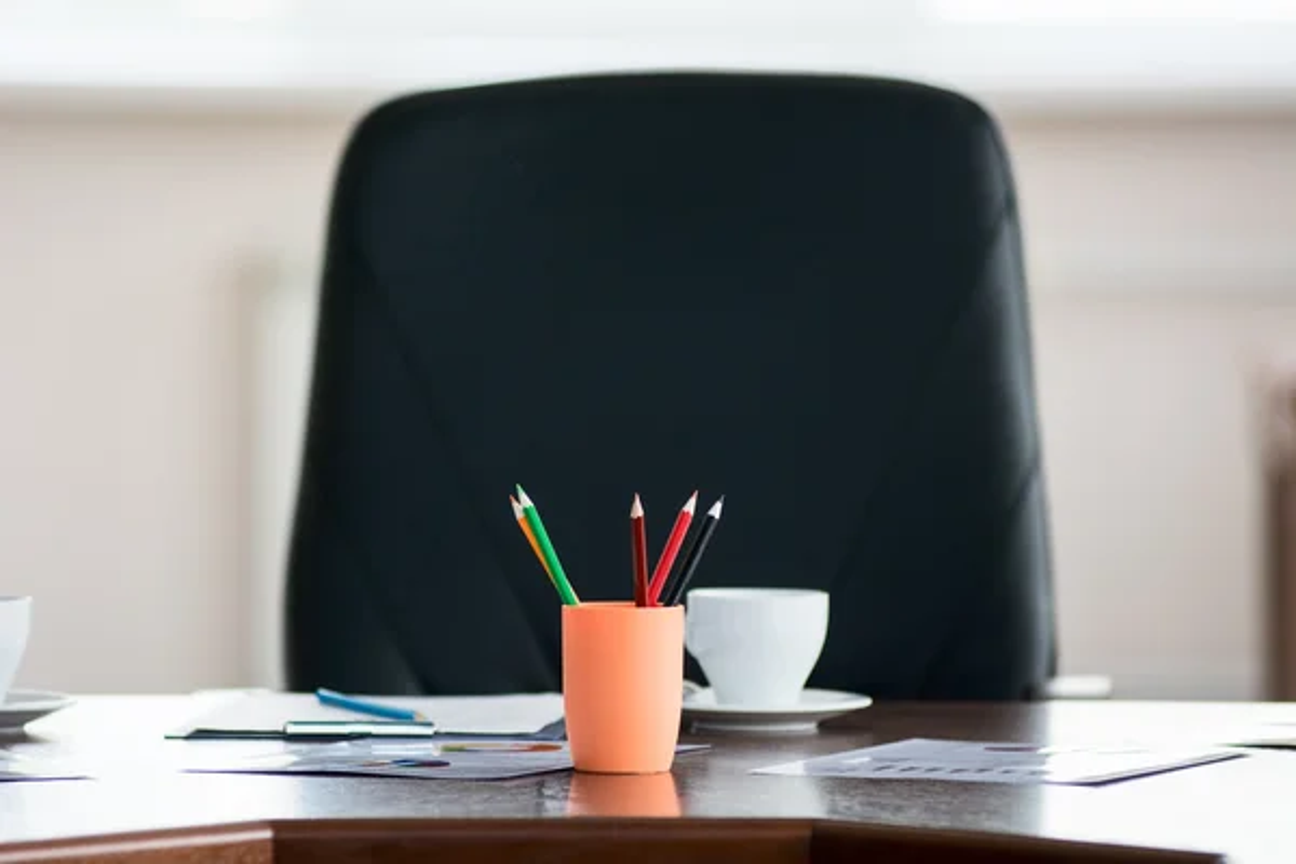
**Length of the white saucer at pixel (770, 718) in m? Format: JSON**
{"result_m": 0.13}

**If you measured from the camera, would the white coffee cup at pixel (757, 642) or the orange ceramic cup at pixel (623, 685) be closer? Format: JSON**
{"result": "orange ceramic cup"}

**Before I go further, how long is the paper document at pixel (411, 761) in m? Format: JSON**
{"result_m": 0.31}

